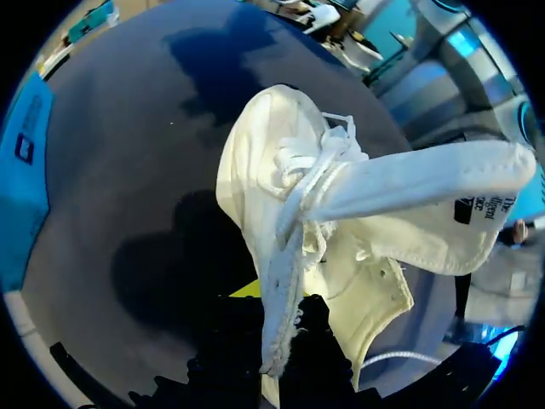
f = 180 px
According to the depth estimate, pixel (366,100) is 286 mm from the camera.
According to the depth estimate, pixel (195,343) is 148 mm from the camera.
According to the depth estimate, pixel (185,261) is 165 mm from the camera.
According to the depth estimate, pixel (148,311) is 141 mm from the camera.
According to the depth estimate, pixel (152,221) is 161 mm from the camera.
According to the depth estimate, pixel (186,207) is 173 mm from the camera.
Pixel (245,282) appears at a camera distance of 177 mm.
